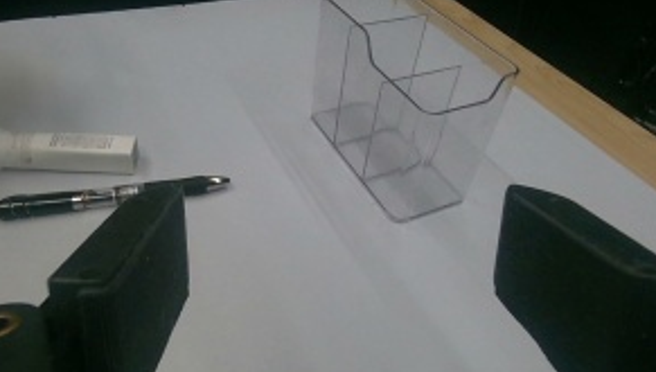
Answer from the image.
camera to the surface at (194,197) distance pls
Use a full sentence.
The surface at (194,197) has a depth from the camera of 31.5 cm.
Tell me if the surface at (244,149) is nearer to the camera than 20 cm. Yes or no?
No.
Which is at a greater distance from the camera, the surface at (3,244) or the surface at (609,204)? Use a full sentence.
Between the surface at (3,244) and the surface at (609,204), the one lying at greater depth is the surface at (609,204).
